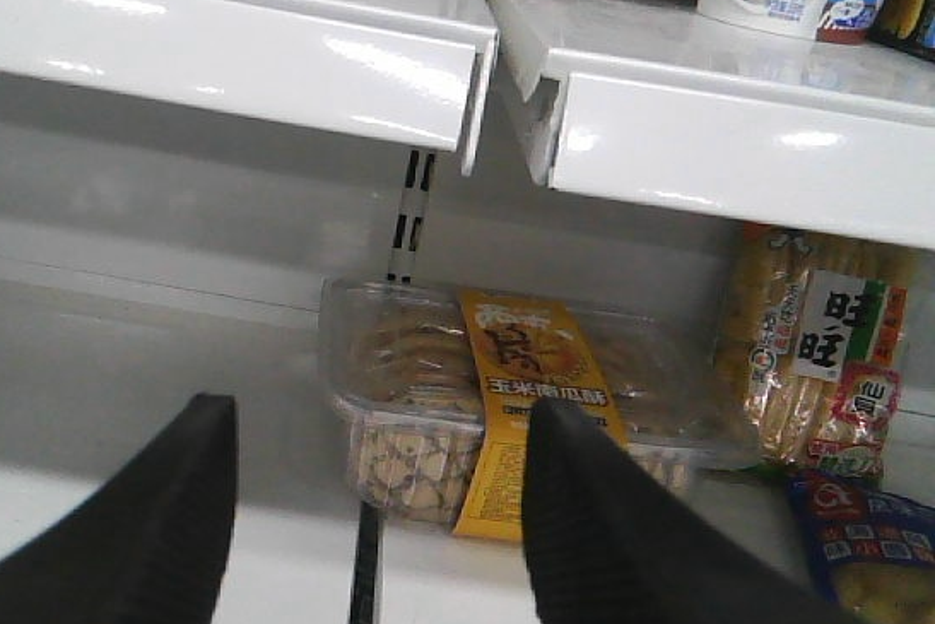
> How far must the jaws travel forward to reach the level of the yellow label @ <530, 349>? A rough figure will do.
About 33 centimeters
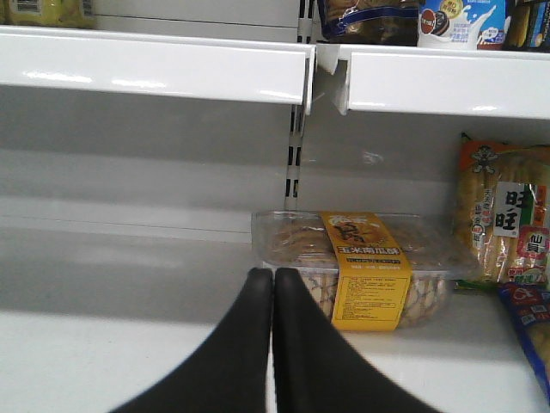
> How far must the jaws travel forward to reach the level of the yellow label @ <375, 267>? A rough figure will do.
About 27 centimeters
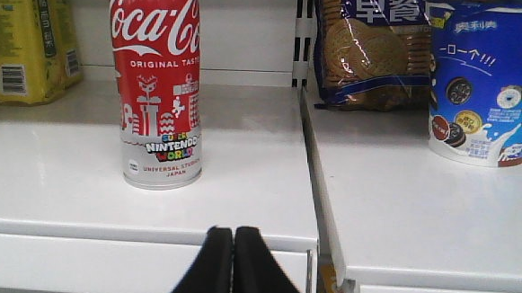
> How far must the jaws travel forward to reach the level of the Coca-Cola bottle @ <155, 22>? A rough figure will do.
About 15 centimeters
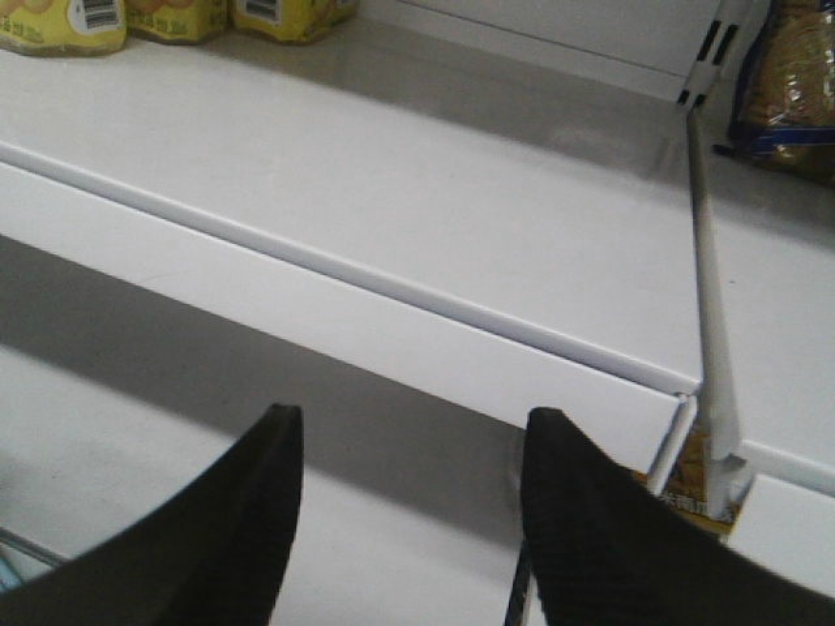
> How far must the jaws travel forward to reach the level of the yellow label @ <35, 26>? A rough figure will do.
About 25 centimeters
